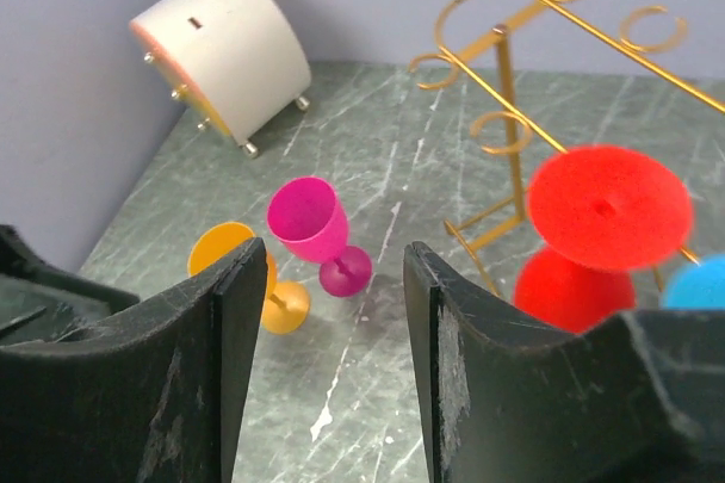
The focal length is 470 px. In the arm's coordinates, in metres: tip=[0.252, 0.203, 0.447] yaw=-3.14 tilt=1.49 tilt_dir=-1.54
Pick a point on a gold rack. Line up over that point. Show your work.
Gold rack: pixel (546, 0)
Where the gripper would land: (474, 434)
Gap right in the image: about 0.115 m
Gap up in the image: about 0.228 m
Image right, in the arm's axes = (cos(yaw), sin(yaw)) = (cos(-3.14), sin(-3.14)) = (-1.000, -0.002)
Image up, in the arm's axes = (-sin(yaw), cos(yaw)) = (0.002, -1.000)
Move = gap right * image right + gap up * image up = 0.115 * (-1.000, -0.002) + 0.228 * (0.002, -1.000) = (-0.115, -0.228) m
Goal = tip + move = (0.252, 0.203) + (-0.115, -0.228) = (0.137, -0.025) m
Distance to move = sqrt((-0.115)^2 + (-0.228)^2) = 0.255 m
Lined up before the move (within 0.02 m)? 0.255 >= 0.02, so no
